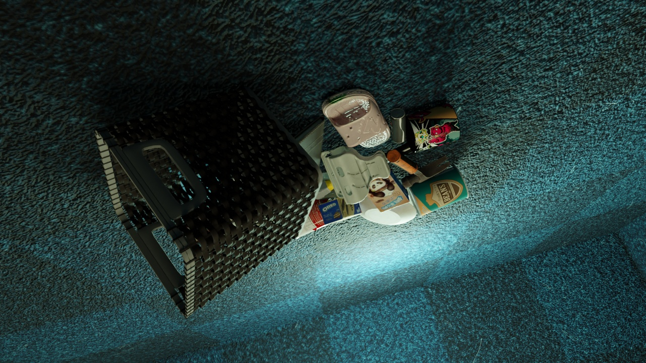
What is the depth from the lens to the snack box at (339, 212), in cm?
123.6
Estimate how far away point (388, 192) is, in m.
1.199
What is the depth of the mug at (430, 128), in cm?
101.0
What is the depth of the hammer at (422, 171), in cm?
113.7
